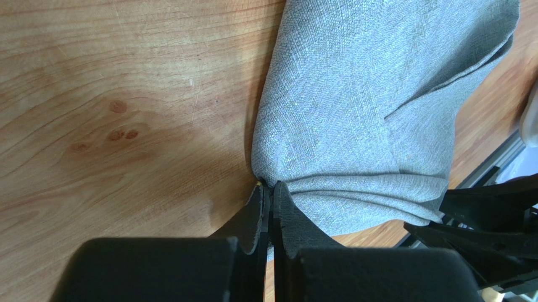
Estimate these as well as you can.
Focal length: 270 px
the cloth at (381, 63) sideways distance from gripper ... Right 6.6 cm
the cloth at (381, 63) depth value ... 16.3 cm
